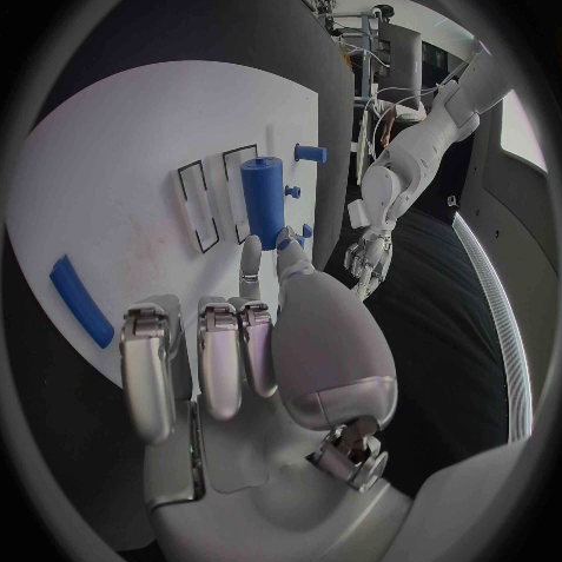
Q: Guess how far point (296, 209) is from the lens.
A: 24.8 centimetres
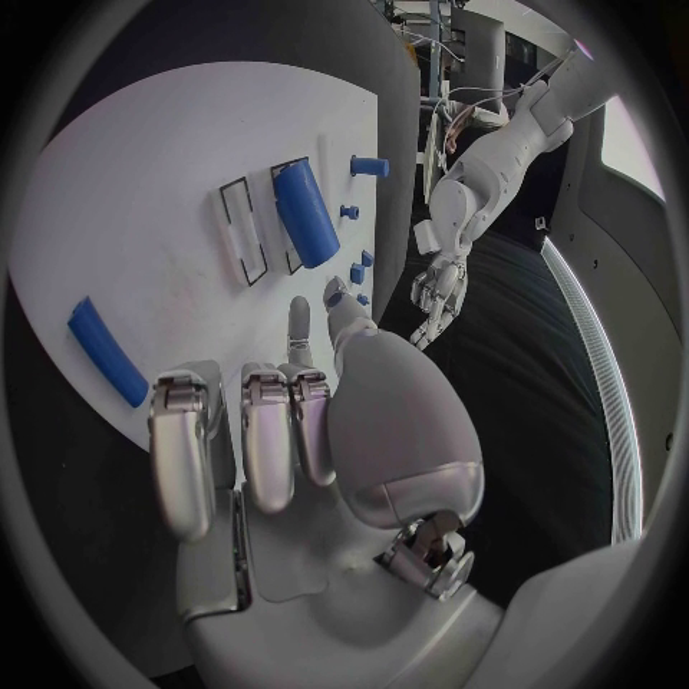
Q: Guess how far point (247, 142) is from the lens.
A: 9.0 centimetres
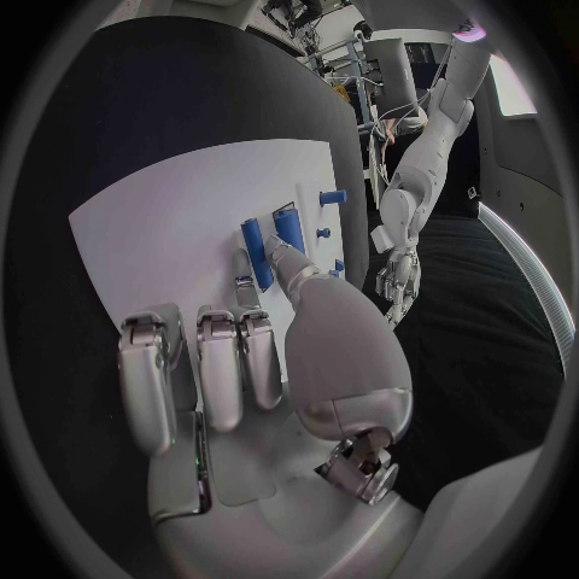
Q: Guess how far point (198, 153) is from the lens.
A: 10.3 centimetres
